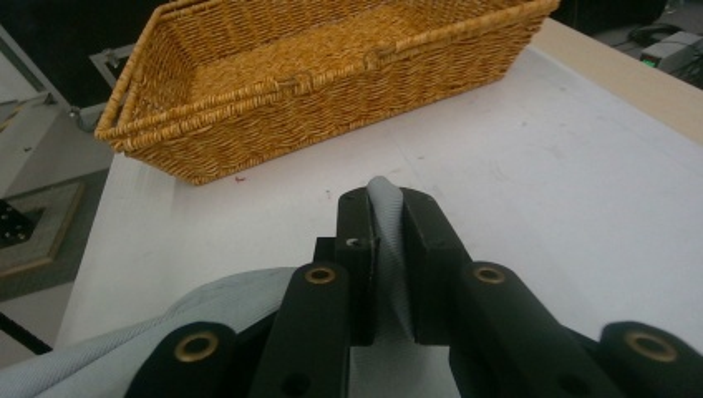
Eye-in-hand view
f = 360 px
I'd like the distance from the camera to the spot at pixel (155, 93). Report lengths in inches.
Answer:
The spot at pixel (155, 93) sits about 15.3 in away.
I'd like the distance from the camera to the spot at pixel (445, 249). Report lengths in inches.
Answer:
The spot at pixel (445, 249) sits about 3.1 in away.
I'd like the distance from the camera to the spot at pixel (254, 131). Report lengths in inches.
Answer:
The spot at pixel (254, 131) sits about 12.5 in away.
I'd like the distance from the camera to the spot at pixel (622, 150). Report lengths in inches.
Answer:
The spot at pixel (622, 150) sits about 11.3 in away.
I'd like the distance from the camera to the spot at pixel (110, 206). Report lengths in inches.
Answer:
The spot at pixel (110, 206) sits about 14.0 in away.
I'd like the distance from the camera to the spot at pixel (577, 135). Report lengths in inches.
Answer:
The spot at pixel (577, 135) sits about 12.1 in away.
